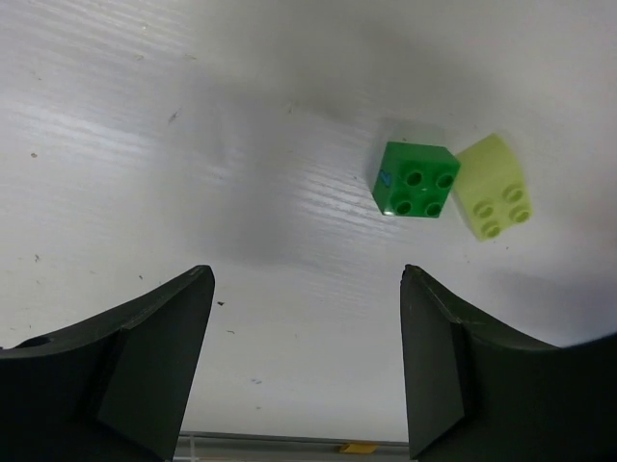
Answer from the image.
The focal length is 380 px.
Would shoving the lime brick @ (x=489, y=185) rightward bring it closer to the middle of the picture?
no

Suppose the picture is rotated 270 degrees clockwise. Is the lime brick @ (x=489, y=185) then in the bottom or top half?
top

